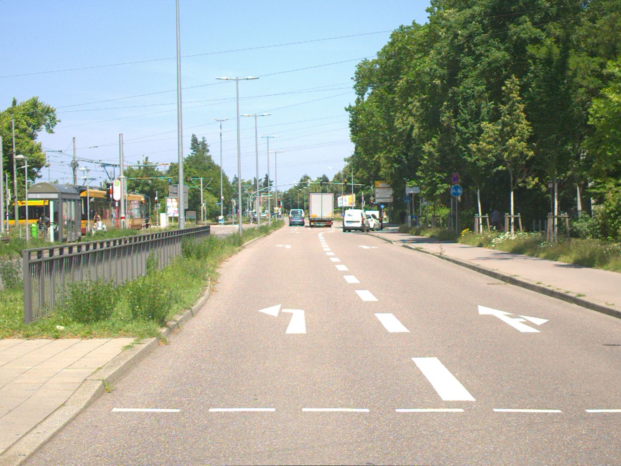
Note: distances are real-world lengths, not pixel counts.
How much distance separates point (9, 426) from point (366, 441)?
2.42m

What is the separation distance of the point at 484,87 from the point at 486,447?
170ft

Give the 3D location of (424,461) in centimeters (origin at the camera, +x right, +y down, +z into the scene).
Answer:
(69, 138, 805)

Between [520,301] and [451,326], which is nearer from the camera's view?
[451,326]

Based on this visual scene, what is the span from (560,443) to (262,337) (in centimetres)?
744

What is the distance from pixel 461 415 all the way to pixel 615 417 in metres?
1.12

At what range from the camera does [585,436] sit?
355 inches

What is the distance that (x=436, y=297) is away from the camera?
77.1 ft

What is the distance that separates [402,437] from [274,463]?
1327 mm

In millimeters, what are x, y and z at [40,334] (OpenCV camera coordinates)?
(-2955, 1100, 14595)

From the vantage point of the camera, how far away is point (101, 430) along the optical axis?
9.21m

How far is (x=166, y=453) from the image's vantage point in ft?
27.2

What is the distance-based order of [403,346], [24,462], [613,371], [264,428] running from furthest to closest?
1. [403,346]
2. [613,371]
3. [264,428]
4. [24,462]

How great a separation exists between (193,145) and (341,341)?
88.7 feet

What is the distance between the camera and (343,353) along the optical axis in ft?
45.9

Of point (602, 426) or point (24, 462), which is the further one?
point (602, 426)

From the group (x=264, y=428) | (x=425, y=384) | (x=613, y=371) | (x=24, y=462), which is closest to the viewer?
(x=24, y=462)

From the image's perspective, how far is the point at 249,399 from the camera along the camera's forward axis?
1055 centimetres

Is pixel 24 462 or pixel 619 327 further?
pixel 619 327

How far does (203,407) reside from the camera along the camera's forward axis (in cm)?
1015

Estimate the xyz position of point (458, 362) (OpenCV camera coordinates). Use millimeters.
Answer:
(1470, 1281, 13187)

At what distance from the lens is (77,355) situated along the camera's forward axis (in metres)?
12.9

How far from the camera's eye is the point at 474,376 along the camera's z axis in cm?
1204
